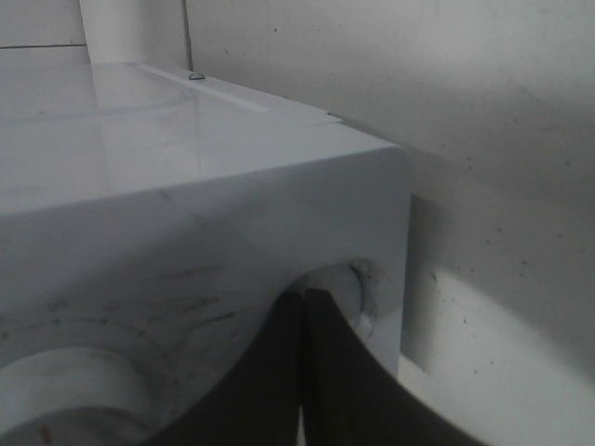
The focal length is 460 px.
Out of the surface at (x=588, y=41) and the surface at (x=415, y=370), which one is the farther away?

surface at (x=415, y=370)

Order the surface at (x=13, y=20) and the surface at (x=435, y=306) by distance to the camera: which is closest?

surface at (x=435, y=306)

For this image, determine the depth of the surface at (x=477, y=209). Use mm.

129

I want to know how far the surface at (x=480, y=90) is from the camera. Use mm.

121

